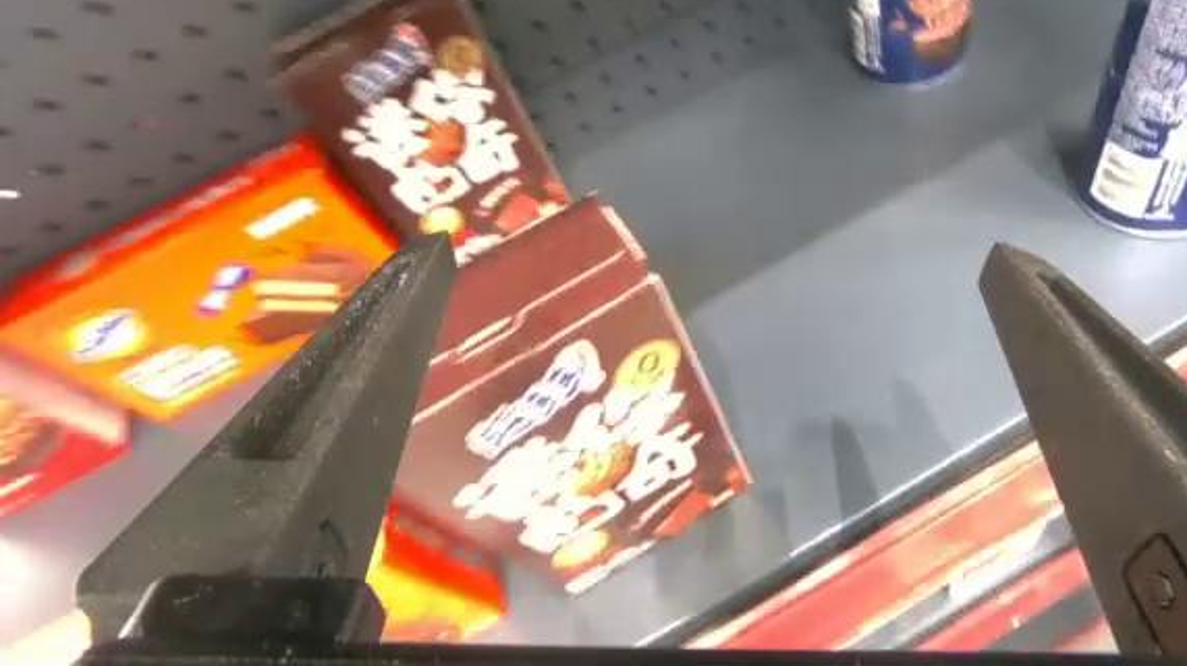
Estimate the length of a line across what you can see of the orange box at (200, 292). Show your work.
Actual size ≈ 18.0 cm
Edge pixels: (53, 370), (362, 208)
Apparent size = √((362 − 53)² + (370 − 208)²) = 349 px
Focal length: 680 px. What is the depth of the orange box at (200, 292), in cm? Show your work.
Depth = focal length × actual size ÷ apparent size = 680 × 18.0 ÷ 349 = 35.1 cm
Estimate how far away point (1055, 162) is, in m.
0.36
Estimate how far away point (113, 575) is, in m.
0.06
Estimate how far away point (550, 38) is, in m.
0.40
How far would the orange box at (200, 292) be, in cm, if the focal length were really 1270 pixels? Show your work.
Depth = focal length × actual size ÷ apparent size = 1270 × 18.0 ÷ 349 = 65.5 cm
